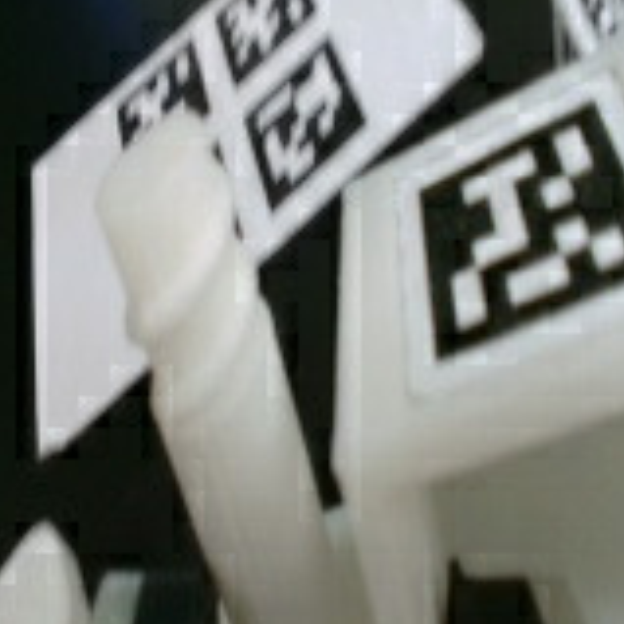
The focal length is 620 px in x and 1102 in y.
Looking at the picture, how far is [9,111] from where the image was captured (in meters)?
0.389

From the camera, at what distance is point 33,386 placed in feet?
0.920

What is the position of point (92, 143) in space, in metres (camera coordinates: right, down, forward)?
(-0.121, -0.052, 0.339)

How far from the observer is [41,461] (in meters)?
0.261

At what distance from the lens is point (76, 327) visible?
285mm

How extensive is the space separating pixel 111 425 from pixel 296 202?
0.303ft

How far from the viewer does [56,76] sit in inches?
15.12

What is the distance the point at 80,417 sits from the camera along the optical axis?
0.262 metres

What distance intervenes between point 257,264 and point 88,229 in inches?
4.15

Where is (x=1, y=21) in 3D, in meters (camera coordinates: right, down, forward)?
(-0.224, -0.118, 0.446)

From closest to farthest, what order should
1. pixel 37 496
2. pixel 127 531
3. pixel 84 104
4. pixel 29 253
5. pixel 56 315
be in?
pixel 127 531
pixel 37 496
pixel 56 315
pixel 29 253
pixel 84 104

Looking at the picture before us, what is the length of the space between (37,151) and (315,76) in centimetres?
17.6

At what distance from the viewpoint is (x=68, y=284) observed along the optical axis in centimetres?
29.9

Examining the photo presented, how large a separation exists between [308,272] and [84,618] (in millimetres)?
106

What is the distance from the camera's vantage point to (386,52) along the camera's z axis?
0.278m

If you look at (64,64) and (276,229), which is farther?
(64,64)

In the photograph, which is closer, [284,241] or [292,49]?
[284,241]

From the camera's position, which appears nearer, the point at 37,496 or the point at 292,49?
the point at 37,496

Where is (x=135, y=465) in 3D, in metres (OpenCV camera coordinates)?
(-0.069, 0.033, 0.241)

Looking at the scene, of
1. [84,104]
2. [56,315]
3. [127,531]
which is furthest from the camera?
[84,104]

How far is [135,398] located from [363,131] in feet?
0.375

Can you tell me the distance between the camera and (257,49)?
12.46 inches

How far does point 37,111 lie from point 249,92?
0.154m
